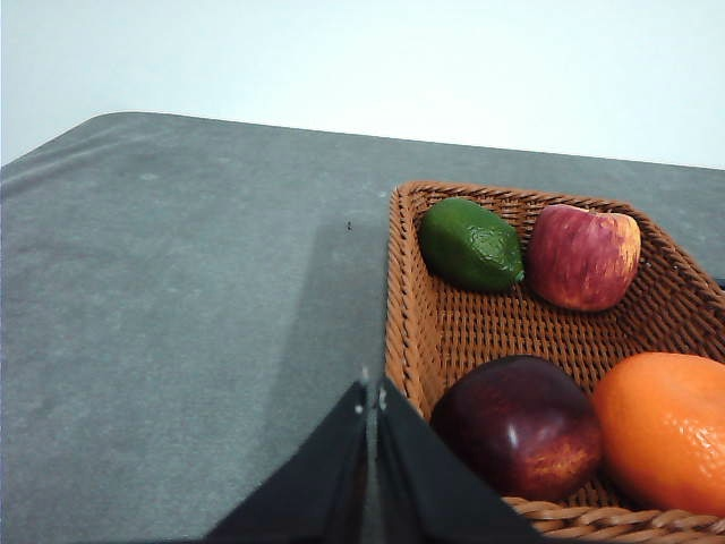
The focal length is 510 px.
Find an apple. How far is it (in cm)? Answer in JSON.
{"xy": [582, 254], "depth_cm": 32.8}
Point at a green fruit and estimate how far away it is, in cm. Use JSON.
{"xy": [469, 246], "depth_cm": 35.0}
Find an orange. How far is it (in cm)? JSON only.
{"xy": [660, 401], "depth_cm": 21.4}
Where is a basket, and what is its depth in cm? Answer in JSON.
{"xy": [444, 329], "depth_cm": 33.3}
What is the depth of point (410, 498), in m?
0.078
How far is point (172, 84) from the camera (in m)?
0.688
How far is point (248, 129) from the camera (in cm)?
69.8
